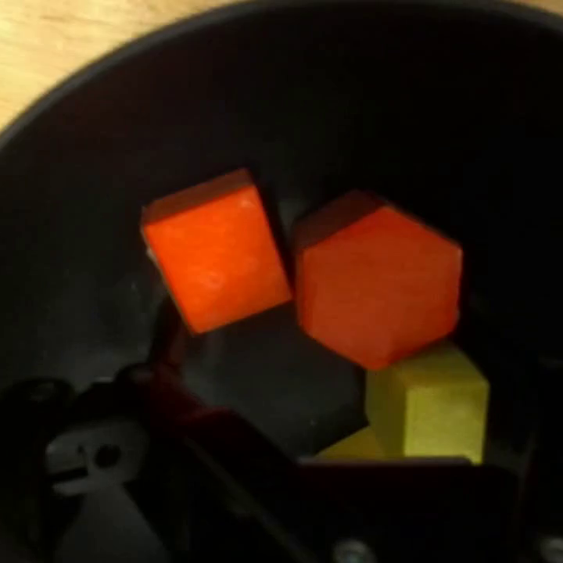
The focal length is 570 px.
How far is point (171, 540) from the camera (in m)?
0.102
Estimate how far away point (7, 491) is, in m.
0.085
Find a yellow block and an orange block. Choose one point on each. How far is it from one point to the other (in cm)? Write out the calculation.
Yellow block: pixel (444, 406), depth ≈ 13.2 cm
Orange block: pixel (218, 253), depth ≈ 13.5 cm
Offset in the image plane ≈ 6.3 cm
Depth offset = 13.5 - 13.2 = 0.3 cm
Total distance = √(offset in the image plane² + depth offset²) = √(6.3² + 0.3²) = 6.3 cm
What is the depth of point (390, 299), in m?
0.133
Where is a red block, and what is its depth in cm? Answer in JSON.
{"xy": [381, 285], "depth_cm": 13.2}
